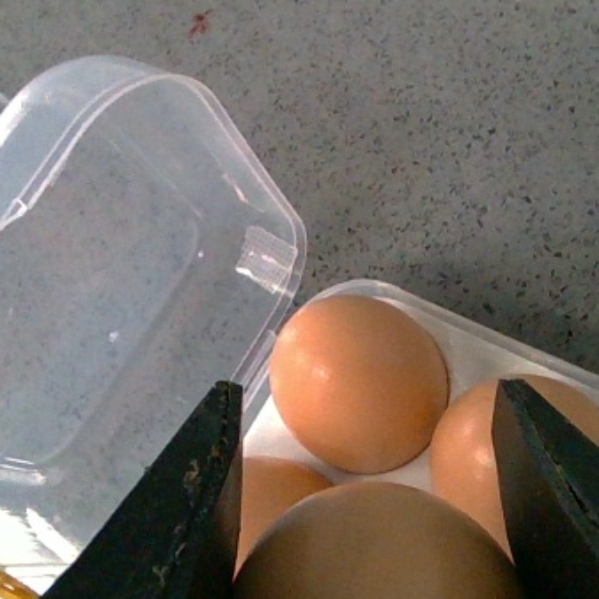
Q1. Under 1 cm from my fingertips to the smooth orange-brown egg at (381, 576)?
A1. no

